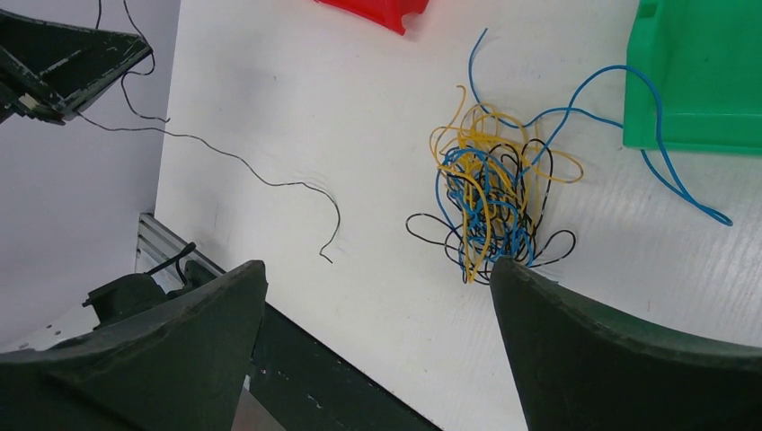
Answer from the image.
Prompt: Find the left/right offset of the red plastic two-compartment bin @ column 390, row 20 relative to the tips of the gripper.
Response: right: 0.8 centimeters

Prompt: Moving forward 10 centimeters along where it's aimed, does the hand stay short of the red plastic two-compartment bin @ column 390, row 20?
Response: yes

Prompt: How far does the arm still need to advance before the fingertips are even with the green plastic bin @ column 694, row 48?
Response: 14.1 centimeters

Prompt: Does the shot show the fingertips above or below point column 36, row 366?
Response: above

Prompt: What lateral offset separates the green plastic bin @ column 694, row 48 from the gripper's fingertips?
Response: right: 18.6 centimeters

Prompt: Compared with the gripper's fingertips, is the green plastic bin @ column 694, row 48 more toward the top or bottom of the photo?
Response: top

